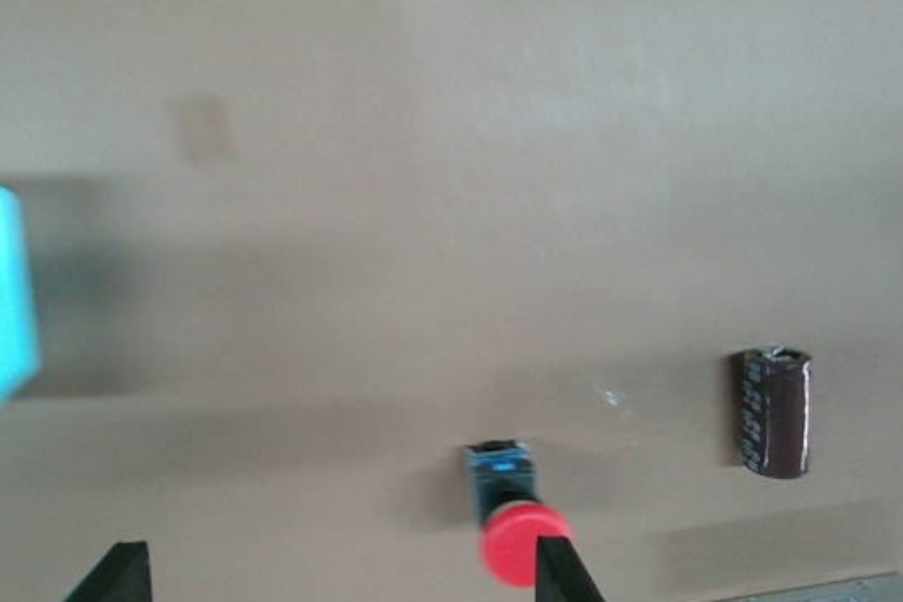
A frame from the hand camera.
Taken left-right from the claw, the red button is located 6 centimetres to the right.
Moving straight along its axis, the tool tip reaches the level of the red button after 11 centimetres.
